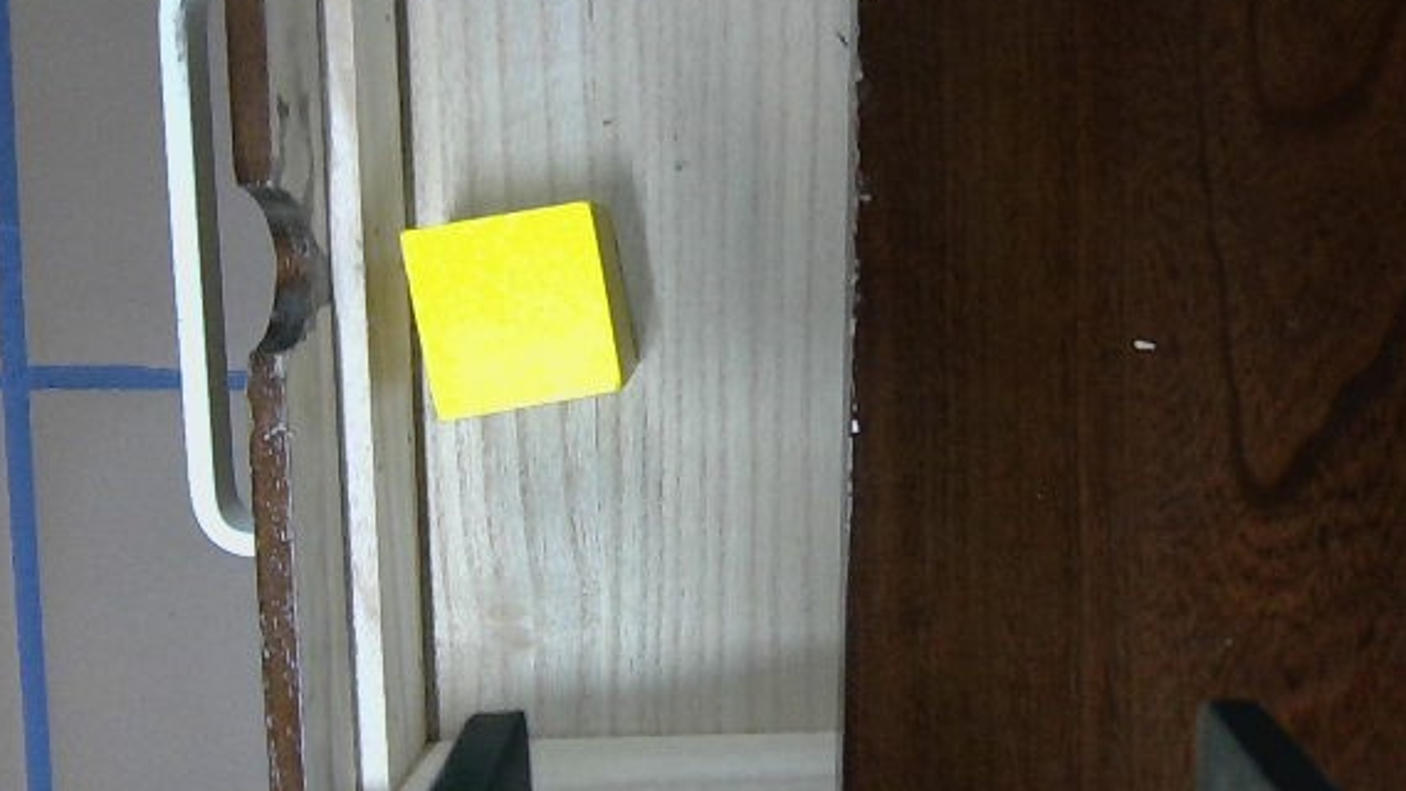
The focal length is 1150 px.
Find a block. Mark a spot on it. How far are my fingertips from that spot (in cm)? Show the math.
Where the fingertips would meet: pixel (856, 734), depth ~ 16.0 cm
Block: pixel (517, 295), depth ~ 28.6 cm
Forward = object depth - fingertip depth = 28.6 - 16.0 = 12.6 cm
Right of the fingertips ~ -7.5 cm
Down from the fingertips ~ -6.5 cm
Total distance = sqrt(forward**2 + right**2 + down**2) = sqrt(12.6**2 + (-7.5)**2 + (-6.5)**2) = 16.0 cm
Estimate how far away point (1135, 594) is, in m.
0.268
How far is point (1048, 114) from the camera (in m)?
0.255
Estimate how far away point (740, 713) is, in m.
0.351
